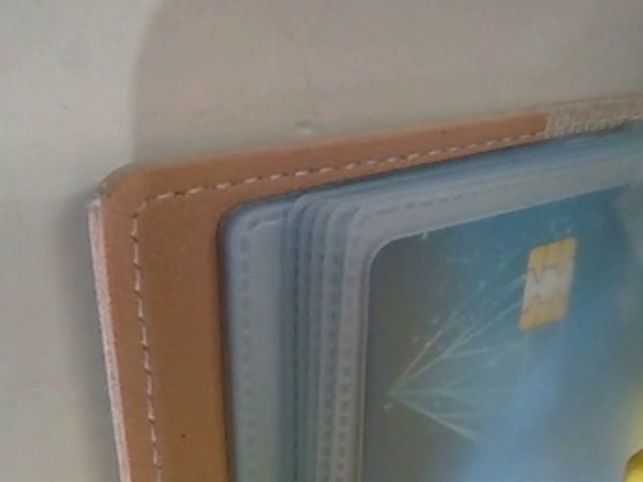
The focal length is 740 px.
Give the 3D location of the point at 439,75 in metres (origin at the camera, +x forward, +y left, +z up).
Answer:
(0.091, -0.014, 0.020)

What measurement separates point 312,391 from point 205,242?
0.021 m

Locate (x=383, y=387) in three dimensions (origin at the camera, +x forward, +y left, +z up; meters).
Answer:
(0.087, -0.007, -0.017)

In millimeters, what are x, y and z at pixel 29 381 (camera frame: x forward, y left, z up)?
(75, 31, -15)

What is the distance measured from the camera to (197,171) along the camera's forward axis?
0.242ft

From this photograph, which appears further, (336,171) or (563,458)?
(563,458)

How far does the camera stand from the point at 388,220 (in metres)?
0.078

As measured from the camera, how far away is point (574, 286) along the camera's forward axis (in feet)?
0.322

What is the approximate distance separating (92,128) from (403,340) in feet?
0.136

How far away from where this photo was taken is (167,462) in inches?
3.16

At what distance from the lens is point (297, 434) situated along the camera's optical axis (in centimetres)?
8.4

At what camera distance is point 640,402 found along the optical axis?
114 millimetres

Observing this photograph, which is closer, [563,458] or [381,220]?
[381,220]

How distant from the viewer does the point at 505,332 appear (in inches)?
3.71

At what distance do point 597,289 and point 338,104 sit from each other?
0.147 ft

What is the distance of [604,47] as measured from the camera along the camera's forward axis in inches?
4.12

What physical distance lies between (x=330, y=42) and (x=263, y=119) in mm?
11

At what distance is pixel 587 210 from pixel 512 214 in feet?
0.044

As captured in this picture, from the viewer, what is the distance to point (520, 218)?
3.53 inches

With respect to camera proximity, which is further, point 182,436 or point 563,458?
point 563,458

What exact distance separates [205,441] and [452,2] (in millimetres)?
58
